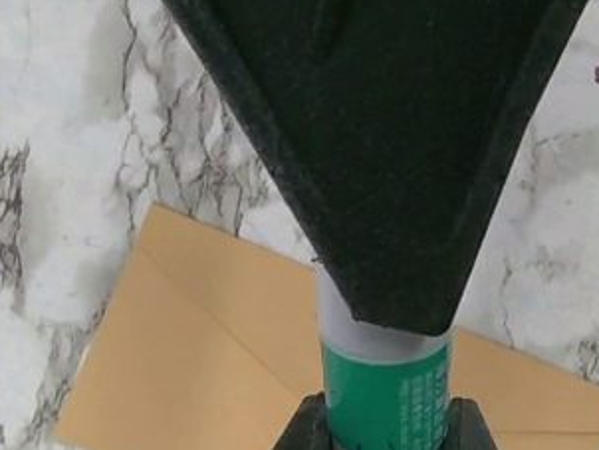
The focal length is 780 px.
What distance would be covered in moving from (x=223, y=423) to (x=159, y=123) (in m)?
0.135

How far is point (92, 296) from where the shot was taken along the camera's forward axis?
358mm

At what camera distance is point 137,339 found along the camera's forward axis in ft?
1.150

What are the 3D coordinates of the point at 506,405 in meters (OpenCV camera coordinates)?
(0.088, 0.077, 0.320)

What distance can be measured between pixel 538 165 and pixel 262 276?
131mm

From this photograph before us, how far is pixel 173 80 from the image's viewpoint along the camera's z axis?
1.210 feet

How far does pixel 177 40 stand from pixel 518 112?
0.999 ft

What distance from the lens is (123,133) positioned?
36.8 cm

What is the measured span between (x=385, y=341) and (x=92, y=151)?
0.946ft

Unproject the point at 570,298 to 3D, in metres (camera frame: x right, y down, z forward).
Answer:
(0.118, 0.031, 0.326)

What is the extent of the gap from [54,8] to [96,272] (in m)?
0.121

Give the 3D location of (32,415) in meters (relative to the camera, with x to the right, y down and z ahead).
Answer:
(-0.115, 0.084, 0.354)

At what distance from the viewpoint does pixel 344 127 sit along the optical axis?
86mm

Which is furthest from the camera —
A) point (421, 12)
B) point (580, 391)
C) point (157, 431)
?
point (157, 431)

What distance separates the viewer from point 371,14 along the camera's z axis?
0.266 feet

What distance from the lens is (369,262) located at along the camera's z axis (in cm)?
9.3

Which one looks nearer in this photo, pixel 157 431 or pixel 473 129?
pixel 473 129

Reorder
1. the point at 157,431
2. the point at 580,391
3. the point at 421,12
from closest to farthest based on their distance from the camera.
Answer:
the point at 421,12 → the point at 580,391 → the point at 157,431

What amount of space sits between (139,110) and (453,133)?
0.978ft

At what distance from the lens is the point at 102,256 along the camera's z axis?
1.183 ft

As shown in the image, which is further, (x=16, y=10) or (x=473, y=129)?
(x=16, y=10)

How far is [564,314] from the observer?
0.325 m

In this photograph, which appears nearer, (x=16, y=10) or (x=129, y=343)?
(x=129, y=343)
